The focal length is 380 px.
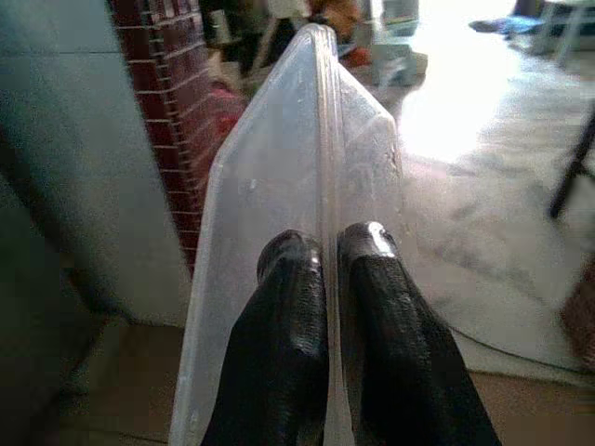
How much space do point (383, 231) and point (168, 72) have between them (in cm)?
58.7

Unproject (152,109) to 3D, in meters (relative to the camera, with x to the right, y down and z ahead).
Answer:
(-0.232, -0.175, 0.606)

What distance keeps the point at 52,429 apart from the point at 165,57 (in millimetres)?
817

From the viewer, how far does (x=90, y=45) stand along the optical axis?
545 millimetres

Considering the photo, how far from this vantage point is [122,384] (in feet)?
2.87

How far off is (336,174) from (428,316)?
0.04 meters

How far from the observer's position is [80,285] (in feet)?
3.00

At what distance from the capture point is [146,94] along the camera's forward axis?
591 millimetres

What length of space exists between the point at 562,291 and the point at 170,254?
100.7 centimetres

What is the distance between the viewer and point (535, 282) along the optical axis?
3.400 feet

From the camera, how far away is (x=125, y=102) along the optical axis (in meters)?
0.60

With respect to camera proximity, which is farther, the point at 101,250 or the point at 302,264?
the point at 101,250

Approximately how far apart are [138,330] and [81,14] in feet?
2.44

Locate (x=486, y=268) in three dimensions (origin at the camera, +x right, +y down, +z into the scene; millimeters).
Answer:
(545, 143, 1090)

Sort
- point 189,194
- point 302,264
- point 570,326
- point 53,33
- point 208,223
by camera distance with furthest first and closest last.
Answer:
point 570,326 → point 189,194 → point 53,33 → point 208,223 → point 302,264

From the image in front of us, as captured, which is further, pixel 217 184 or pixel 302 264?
pixel 217 184

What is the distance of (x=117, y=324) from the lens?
3.155 ft

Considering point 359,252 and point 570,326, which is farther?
point 570,326

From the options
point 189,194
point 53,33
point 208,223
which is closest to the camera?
point 208,223

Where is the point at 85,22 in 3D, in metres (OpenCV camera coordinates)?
(-0.294, -0.271, 0.526)

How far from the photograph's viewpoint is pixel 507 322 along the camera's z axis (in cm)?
94.5

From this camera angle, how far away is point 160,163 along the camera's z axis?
671 millimetres

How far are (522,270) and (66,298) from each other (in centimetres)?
117.7
